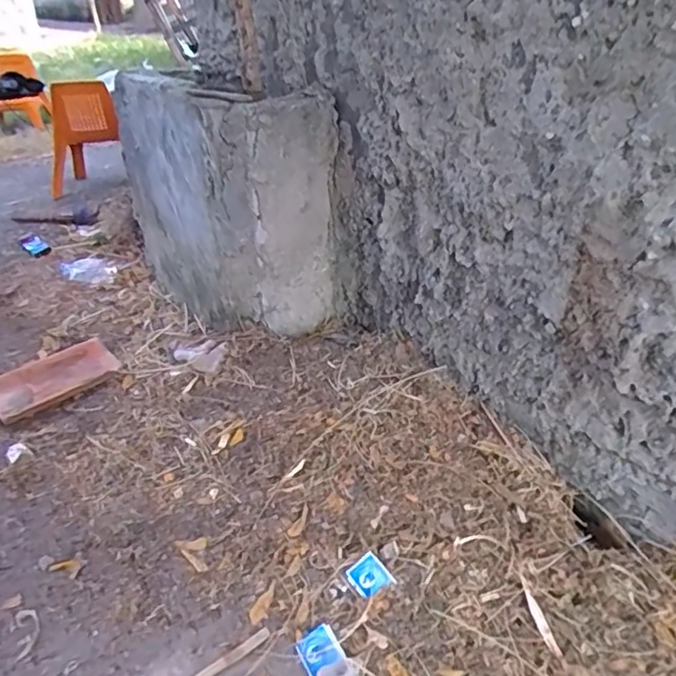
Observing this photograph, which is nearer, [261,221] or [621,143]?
[621,143]

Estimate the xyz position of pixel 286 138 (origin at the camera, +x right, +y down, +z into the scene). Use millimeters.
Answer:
(-111, -426, 1263)

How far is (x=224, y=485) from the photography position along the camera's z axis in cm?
116.0

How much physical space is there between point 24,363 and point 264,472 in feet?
2.555

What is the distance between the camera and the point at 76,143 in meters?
2.480

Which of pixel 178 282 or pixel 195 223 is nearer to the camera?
pixel 195 223

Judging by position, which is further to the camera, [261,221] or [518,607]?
[261,221]

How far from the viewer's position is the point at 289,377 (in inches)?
52.84

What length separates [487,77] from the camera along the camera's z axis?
96.6cm

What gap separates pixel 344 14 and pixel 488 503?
3.253 ft

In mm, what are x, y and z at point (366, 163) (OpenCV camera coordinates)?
(60, -373, 1259)

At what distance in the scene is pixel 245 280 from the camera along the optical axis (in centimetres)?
141.7

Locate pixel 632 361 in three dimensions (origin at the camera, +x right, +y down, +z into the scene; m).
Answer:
(0.457, 0.037, 0.919)

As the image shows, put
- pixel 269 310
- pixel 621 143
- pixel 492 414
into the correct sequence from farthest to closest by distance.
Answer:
pixel 269 310
pixel 492 414
pixel 621 143

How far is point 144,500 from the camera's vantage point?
115.9 cm

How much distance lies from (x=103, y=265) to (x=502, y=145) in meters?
1.425

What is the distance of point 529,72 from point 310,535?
33.28 inches

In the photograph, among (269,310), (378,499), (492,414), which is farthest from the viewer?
(269,310)

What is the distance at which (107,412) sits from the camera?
1386mm

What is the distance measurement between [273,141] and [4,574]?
3.177 ft

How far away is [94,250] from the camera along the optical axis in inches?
80.25

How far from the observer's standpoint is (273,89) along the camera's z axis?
1.478 m

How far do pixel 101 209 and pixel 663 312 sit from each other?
2.035 metres
